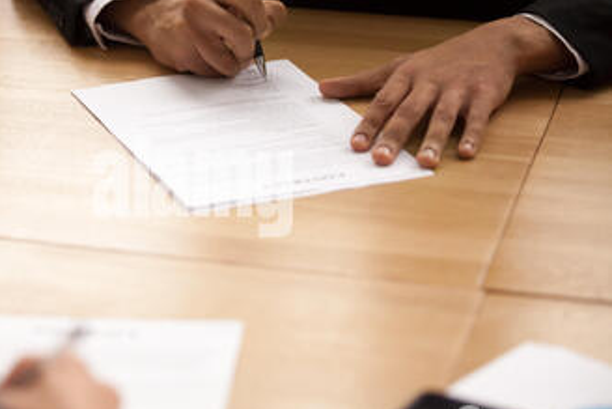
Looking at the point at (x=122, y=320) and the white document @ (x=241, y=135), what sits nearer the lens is the point at (x=122, y=320).
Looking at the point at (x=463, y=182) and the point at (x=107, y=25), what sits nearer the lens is the point at (x=463, y=182).
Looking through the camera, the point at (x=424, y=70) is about 1.51 m away.
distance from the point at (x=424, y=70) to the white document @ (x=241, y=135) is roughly 0.19 m
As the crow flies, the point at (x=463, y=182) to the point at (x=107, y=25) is 0.45 m.
